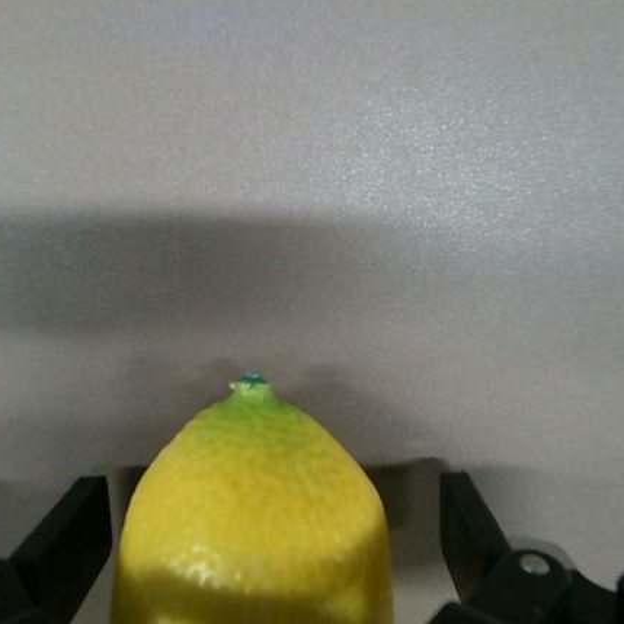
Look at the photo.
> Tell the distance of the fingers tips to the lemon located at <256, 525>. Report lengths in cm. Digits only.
6.0
